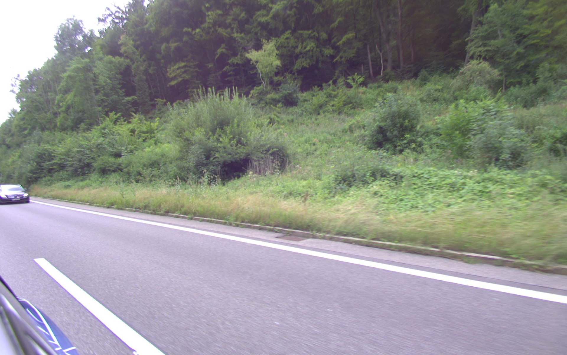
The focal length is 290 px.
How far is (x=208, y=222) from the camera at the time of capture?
416 inches

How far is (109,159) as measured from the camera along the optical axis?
30556 mm

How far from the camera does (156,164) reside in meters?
25.6

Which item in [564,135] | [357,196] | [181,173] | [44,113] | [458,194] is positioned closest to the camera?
[458,194]

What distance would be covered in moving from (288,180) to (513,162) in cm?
1003

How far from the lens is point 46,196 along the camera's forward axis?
30.9 m

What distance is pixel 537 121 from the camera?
19.6m

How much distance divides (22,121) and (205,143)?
75426 mm

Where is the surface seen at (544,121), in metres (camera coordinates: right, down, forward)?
(17.48, -3.51, 19.39)

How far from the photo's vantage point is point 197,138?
2214 centimetres

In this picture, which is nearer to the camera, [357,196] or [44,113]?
[357,196]

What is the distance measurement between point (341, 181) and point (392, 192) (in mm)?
2844

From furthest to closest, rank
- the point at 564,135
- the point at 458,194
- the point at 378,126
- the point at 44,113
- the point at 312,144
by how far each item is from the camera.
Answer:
the point at 44,113 → the point at 312,144 → the point at 378,126 → the point at 564,135 → the point at 458,194

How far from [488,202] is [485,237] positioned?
2146 millimetres

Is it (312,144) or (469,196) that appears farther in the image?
(312,144)

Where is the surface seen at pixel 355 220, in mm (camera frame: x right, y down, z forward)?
(1887, 1052, 7292)

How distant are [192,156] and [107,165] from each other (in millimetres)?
12386

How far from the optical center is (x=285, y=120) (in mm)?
39863

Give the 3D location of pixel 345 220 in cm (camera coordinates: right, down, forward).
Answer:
(169, 109, 749)

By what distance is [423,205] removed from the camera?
7.43 metres

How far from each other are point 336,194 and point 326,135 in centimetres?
2263

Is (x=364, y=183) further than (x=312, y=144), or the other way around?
(x=312, y=144)

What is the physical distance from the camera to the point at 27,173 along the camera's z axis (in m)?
37.7
